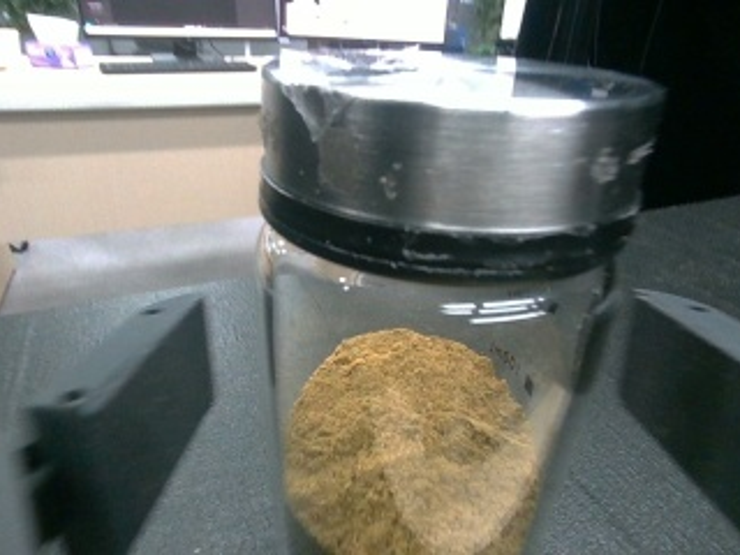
Input: What is the distance between pixel column 68, row 197 and pixel column 625, row 42, measured point to point? Answer in inches. Round it.
Output: That's roughly 57 in.
Input: What is the distance between pixel column 718, row 167 and pixel column 3, row 341, measured point to point? Answer in inches. Round it.
Output: That's roughly 48 in.
Input: What is the distance between pixel column 172, row 137 and pixel column 625, row 516, measured point to point? Answer in inches. Round it.
Output: That's roughly 55 in.
Input: Which of pixel column 3, row 341 and pixel column 172, row 137 is the camera farther from?
Output: I'd go with pixel column 172, row 137.
Input: Looking at this photo, is pixel column 718, row 167 farther from the camera than pixel column 225, row 459? True or false?
Output: true
Input: Please tell me the depth of pixel column 68, row 197 as seen from the camera. Answer in inches. Round it.
Output: 53 in or so.
Input: Between pixel column 625, row 516 and pixel column 625, row 42, which is at greater depth?
Output: Pixel column 625, row 42, it's more distant.
